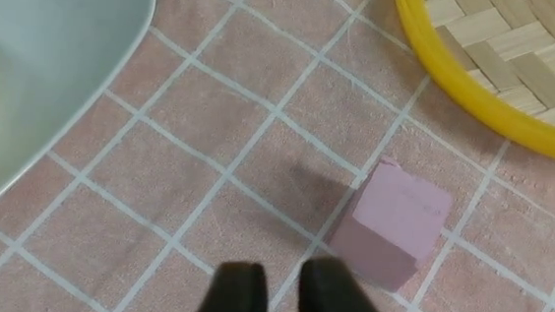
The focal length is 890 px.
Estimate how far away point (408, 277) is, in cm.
36.4
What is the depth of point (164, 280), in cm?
36.3
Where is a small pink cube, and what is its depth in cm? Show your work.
Pixel: (384, 239)
Edges: (350, 202), (433, 251)
Apparent span = √((433 − 350)² + (251 − 202)²) = 96 px
Physical span ≈ 3.8 cm
Distance from the camera = focal length × physical span ÷ apparent span = 890 × 3.8 ÷ 96 = 35.2 cm
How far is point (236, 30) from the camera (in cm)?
43.6
